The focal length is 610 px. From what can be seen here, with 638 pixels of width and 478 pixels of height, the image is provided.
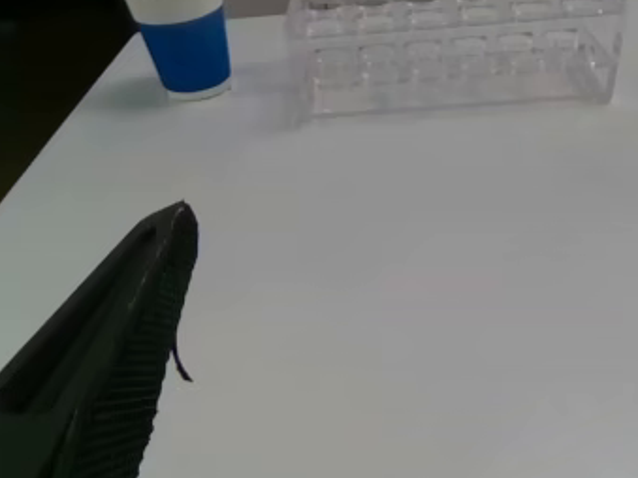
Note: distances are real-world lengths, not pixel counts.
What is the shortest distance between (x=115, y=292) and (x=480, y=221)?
0.29 metres

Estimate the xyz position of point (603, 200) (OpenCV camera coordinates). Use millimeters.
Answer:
(171, -23, 353)

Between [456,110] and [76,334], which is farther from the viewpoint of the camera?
[456,110]

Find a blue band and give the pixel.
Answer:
(187, 34)

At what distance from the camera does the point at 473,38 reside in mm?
427

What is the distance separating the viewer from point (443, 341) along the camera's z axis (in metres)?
0.29

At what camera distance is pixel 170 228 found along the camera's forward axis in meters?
0.11

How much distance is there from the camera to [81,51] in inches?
109.47

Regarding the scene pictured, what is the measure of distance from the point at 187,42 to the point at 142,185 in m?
0.13

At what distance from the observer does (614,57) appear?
420mm

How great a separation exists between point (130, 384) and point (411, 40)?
38.7cm

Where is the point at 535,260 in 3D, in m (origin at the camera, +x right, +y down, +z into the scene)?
(0.118, 0.012, 0.322)

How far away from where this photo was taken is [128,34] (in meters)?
2.88

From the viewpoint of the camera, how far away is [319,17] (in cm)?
45.5

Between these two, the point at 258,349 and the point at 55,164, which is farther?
the point at 55,164

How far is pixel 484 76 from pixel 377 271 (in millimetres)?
202

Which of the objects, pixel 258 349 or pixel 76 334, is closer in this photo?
pixel 76 334

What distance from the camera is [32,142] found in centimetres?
221.5
